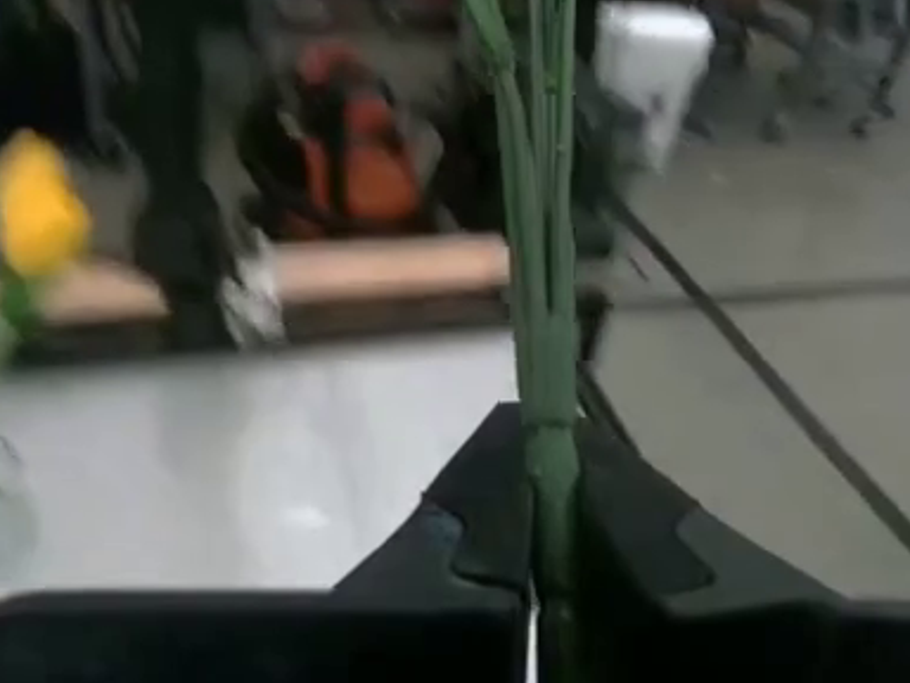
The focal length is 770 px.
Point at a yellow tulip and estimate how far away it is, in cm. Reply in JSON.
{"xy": [43, 214], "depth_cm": 39.9}
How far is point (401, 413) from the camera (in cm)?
73.4
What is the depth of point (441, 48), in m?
4.005
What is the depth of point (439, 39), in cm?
414.1
